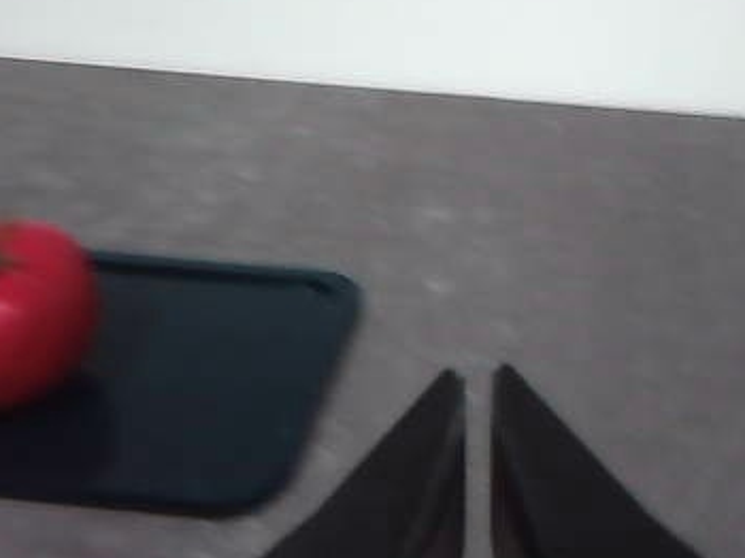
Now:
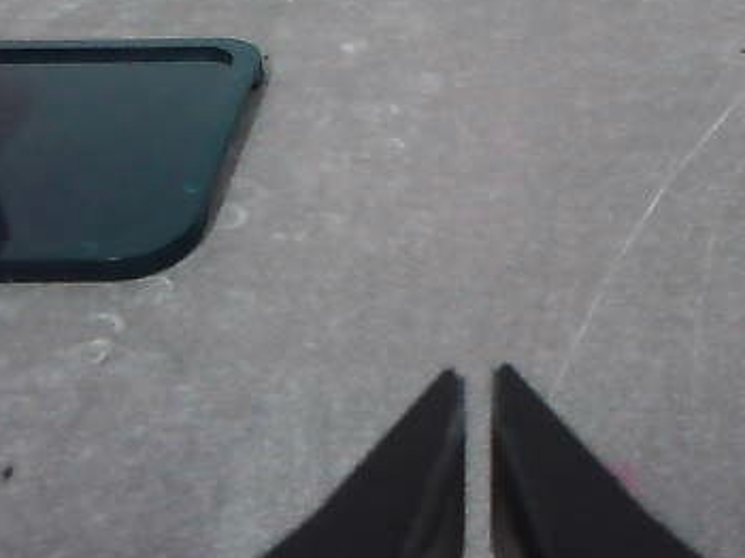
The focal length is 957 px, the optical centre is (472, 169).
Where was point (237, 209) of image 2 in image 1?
[322, 453]
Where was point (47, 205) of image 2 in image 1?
[161, 433]
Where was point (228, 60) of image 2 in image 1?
[328, 294]
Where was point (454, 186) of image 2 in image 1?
hidden
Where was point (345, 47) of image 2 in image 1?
[432, 287]
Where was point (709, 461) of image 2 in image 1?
out of view
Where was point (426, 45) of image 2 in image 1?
[504, 292]
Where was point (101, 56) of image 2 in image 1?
[217, 278]
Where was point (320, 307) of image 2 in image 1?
out of view
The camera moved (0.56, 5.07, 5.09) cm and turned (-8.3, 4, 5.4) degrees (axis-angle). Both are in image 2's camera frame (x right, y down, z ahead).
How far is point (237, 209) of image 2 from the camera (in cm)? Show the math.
In image 1: (322, 453)
Lens distortion: small
Without the rotation = (322, 453) rotated by (8.3, -4, -5.4) degrees = (279, 326)
Disparity in y = 326 - 209 = 117 px
Pixels from centre = 326 - 169 = 157 px
Depth = (focal length * move down - pixels from centre * move ahead) / disparity = (957 * 5.07 - 157 * 5.09) / 117 = (4851.99 - 799.13) / 117 = 4052.86 / 117 = 34.6 cm
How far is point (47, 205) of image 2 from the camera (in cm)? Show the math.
In image 1: (161, 433)
Lens distortion: small
Without the rotation = (161, 433) rotated by (8.3, -4, -5.4) degrees = (116, 324)
Disparity in y = 324 - 205 = 119 px
Pixels from centre = 324 - 169 = 155 px
Depth = (focal length * move down - pixels from centre * move ahead) / disparity = (957 * 5.07 - 155 * 5.09) / 119 = (4851.99 - 788.95) / 119 = 4063.04 / 119 = 34.1 cm
